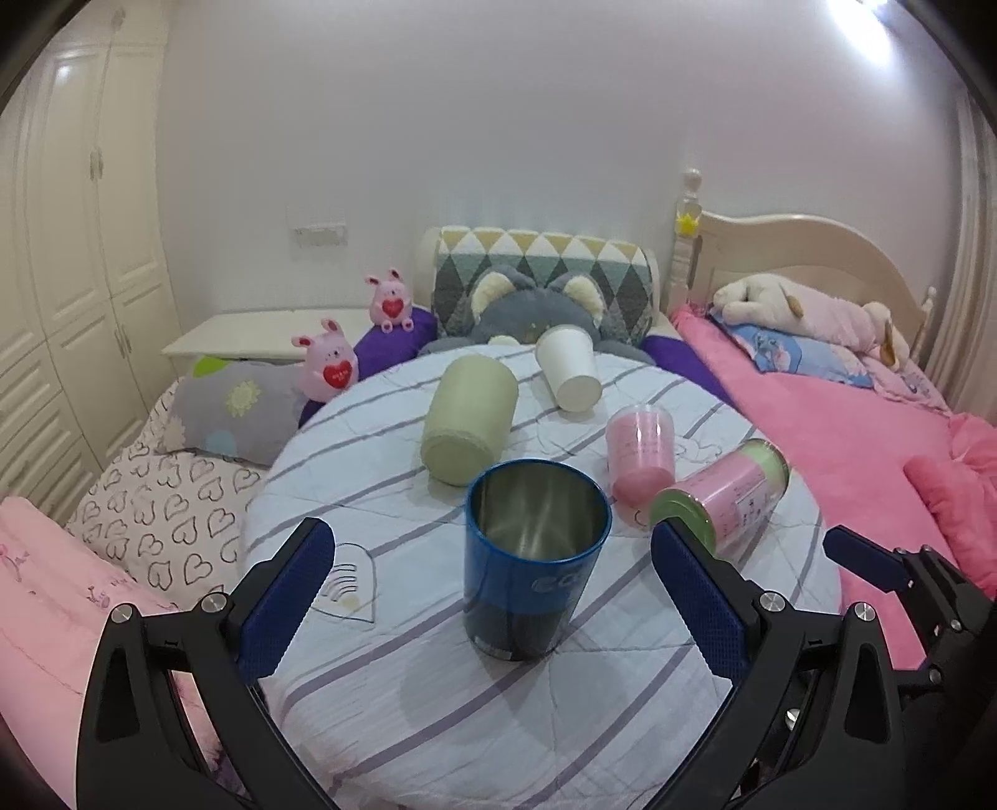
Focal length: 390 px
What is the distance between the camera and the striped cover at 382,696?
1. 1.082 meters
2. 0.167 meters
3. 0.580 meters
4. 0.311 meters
2
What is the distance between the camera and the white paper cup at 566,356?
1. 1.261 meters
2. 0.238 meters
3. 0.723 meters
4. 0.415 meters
4
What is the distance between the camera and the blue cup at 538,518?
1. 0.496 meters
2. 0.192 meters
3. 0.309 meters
2
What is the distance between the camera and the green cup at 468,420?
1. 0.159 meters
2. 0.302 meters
2
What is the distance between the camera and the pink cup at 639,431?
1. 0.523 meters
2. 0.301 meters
2
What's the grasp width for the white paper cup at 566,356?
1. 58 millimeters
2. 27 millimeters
1
